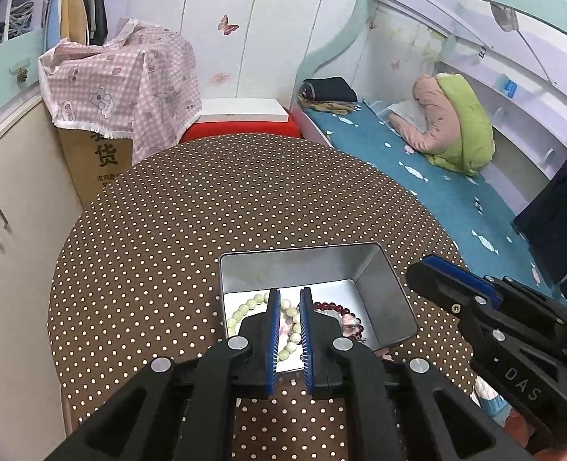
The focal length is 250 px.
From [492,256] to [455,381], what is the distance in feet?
3.040

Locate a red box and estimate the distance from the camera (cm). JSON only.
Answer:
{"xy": [241, 126], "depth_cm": 129.0}

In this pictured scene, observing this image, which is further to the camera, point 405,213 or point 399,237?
point 405,213

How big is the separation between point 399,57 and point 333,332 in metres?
2.080

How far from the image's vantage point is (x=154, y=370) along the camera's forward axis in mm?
62

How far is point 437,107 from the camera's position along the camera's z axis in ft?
3.744

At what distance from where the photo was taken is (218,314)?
22.1cm

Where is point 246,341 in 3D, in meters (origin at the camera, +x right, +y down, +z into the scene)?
(-0.013, 0.039, 0.081)

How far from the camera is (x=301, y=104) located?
1.445 metres

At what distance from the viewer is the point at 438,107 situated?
1132 mm

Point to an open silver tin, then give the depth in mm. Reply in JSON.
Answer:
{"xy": [387, 285], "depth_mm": 208}

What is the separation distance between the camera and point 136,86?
0.621 m

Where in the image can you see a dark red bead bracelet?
[333, 307]

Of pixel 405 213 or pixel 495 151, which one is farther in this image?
pixel 495 151

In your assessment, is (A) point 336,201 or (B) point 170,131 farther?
(B) point 170,131

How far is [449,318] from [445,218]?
2.693 ft

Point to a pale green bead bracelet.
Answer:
(246, 309)

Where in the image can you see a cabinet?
(4, 220)

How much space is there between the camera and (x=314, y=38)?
49.44 inches

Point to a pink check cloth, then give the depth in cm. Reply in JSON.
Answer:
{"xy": [129, 80], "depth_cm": 59.4}

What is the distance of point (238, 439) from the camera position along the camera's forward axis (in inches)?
5.75

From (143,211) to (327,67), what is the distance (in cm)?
164.3

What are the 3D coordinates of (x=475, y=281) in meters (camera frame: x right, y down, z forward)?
(0.112, 0.029, 0.112)
